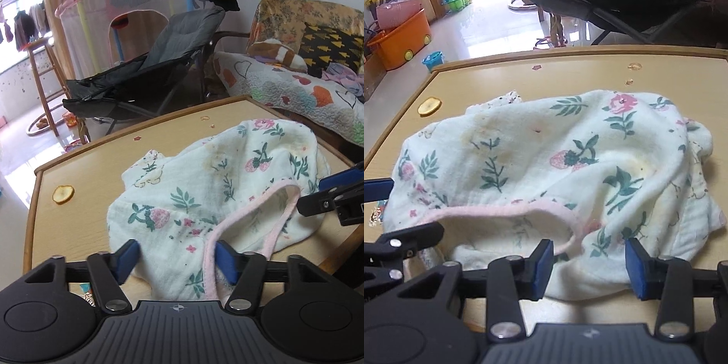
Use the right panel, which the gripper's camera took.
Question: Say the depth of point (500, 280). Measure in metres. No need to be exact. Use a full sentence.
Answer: Along the camera's viewing axis, point (500, 280) is 0.08 m out.

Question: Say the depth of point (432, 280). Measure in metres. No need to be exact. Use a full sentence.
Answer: Along the camera's viewing axis, point (432, 280) is 0.08 m out.

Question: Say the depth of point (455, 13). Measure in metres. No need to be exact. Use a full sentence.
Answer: Along the camera's viewing axis, point (455, 13) is 2.60 m out.

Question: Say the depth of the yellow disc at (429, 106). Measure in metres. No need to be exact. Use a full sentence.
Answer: Along the camera's viewing axis, the yellow disc at (429, 106) is 0.39 m out.

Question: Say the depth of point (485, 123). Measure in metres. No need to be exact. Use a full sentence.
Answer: Along the camera's viewing axis, point (485, 123) is 0.20 m out.

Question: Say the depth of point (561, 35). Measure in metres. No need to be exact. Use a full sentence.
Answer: Along the camera's viewing axis, point (561, 35) is 1.03 m out.

